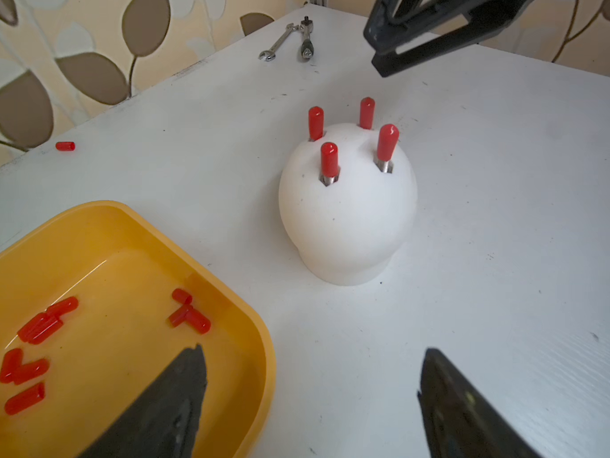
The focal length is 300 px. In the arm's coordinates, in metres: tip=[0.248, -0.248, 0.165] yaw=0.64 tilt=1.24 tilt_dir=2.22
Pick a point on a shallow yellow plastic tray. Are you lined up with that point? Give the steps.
Shallow yellow plastic tray: at (97, 255)
Where the gripper would land if lowered vertically: (323, 440)
Gap right in the image: about -0.213 m
Gap up in the image: about 0.132 m
Image right, in the arm's axes = (cos(yaw), sin(yaw)) = (cos(0.64), sin(0.64)) = (0.802, 0.597)
Image up, in the arm's axes = (-sin(yaw), cos(yaw)) = (-0.597, 0.802)
Move = gap right * image right + gap up * image up = -0.213 * (0.802, 0.597) + 0.132 * (-0.597, 0.802) = (-0.250, -0.021) m
New position = tip + move = (0.248, -0.248) + (-0.250, -0.021) = (-0.002, -0.269) m
Distance to move = sqrt((-0.250)^2 + (-0.021)^2) = 0.251 m
Lined up (within 0.02 m)? 0.251 >= 0.02, so no
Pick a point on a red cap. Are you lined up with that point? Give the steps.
Red cap: at (368, 105)
Where the gripper would land if lowered vertically: (323, 440)
Gap right in the image: about 0.043 m
Gap up in the image: about 0.175 m
Image right, in the arm's axes = (cos(yaw), sin(yaw)) = (cos(0.64), sin(0.64)) = (0.802, 0.597)
Image up, in the arm's axes = (-sin(yaw), cos(yaw)) = (-0.597, 0.802)
Move = gap right * image right + gap up * image up = 0.043 * (0.802, 0.597) + 0.175 * (-0.597, 0.802) = (-0.070, 0.166) m
New position = tip + move = (0.248, -0.248) + (-0.070, 0.166) = (0.178, -0.082) m
Distance to move = sqrt((-0.070)^2 + 0.166^2) = 0.180 m
Lined up (within 0.02 m)? 0.180 >= 0.02, so no
